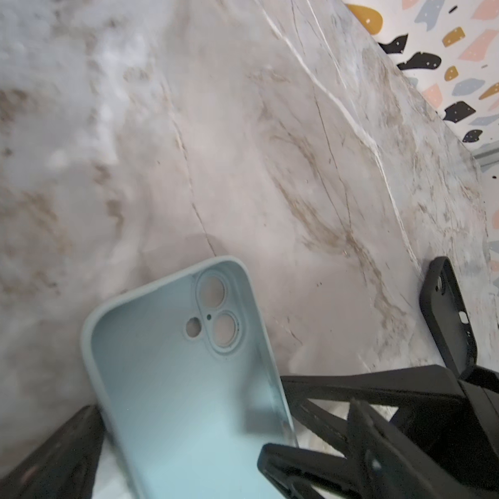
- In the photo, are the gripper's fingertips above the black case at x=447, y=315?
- No.
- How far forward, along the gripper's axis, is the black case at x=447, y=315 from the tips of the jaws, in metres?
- That'd be 0.189 metres.
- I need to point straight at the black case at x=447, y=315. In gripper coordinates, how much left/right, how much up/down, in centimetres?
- Move 25.3 centimetres right and 10.2 centimetres down.
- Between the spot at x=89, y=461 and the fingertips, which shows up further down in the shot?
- In the shot, the spot at x=89, y=461 appears further down.
